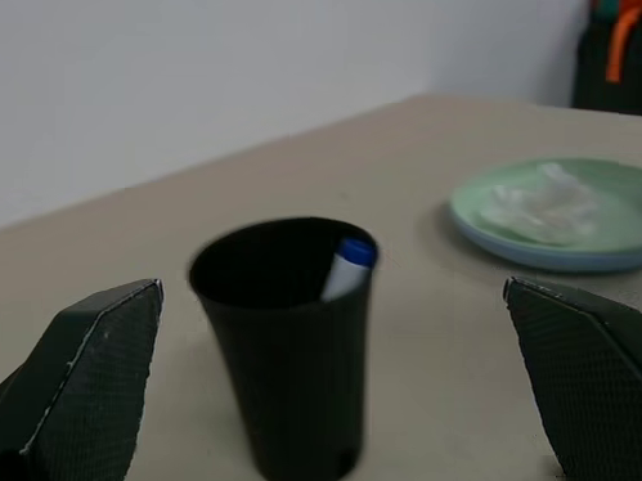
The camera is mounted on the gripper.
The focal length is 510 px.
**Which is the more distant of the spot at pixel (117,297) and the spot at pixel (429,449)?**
spot at pixel (429,449)

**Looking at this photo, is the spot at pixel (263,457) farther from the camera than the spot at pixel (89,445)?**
Yes

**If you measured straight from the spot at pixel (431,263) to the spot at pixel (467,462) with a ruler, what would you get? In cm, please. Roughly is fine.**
20

